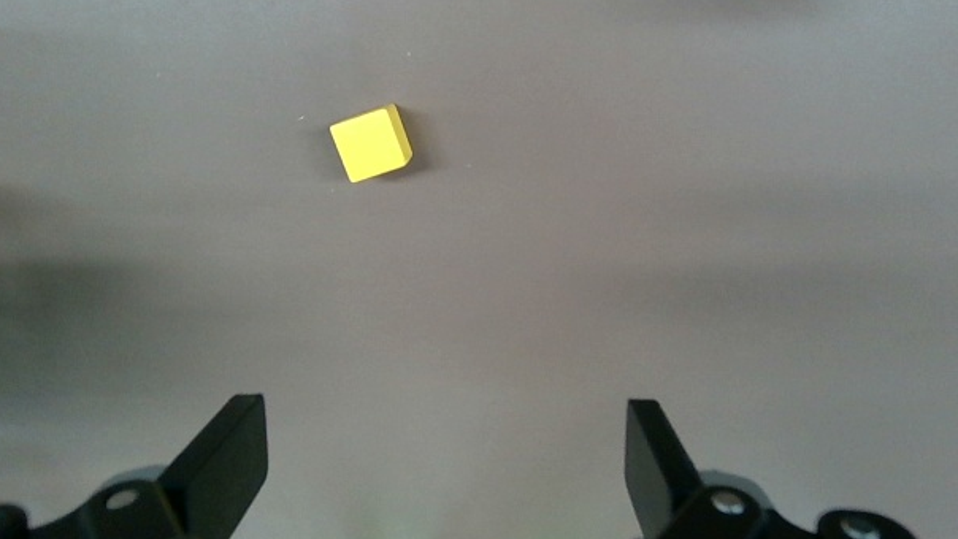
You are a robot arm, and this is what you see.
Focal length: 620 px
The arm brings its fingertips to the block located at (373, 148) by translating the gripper 8.2 centimetres to the left, 5.5 centimetres up and 34.1 centimetres forward.
